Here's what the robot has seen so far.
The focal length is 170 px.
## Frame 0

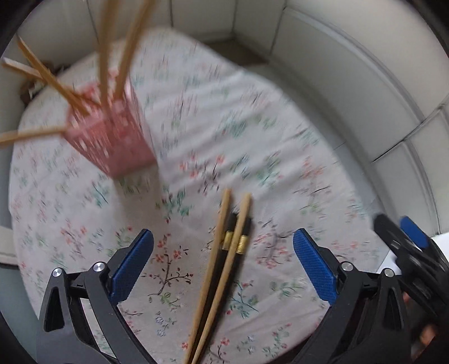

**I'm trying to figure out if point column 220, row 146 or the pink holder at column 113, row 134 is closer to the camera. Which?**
The pink holder at column 113, row 134

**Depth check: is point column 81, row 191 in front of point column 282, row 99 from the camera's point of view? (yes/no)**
Yes

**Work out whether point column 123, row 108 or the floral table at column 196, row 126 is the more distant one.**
The floral table at column 196, row 126

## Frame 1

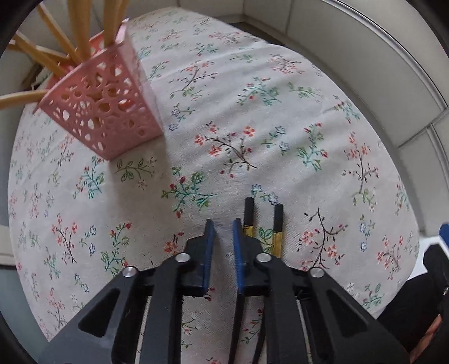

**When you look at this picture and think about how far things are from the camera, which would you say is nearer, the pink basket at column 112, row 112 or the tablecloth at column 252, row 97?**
The pink basket

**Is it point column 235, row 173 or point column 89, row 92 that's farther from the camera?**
Point column 235, row 173

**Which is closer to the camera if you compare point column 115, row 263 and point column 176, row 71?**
Point column 115, row 263

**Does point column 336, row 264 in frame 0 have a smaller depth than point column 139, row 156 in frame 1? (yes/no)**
Yes

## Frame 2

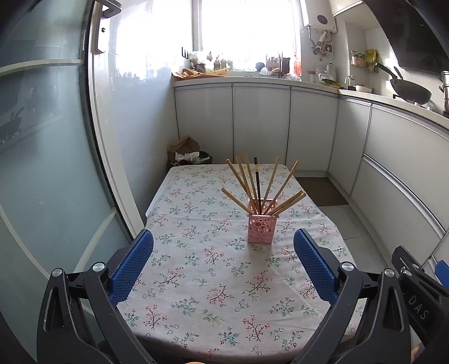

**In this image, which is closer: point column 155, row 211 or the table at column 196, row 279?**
The table at column 196, row 279

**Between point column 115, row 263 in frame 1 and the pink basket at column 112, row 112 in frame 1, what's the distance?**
About 4.9 inches

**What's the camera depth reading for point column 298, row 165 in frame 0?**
About 8.3 inches

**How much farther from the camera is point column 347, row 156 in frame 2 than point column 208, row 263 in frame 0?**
32.5 inches

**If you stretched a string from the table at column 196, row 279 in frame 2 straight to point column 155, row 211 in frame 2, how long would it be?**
About 11.6 inches

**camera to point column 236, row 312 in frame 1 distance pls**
About 4.1 inches

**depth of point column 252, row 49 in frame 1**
About 7.6 inches

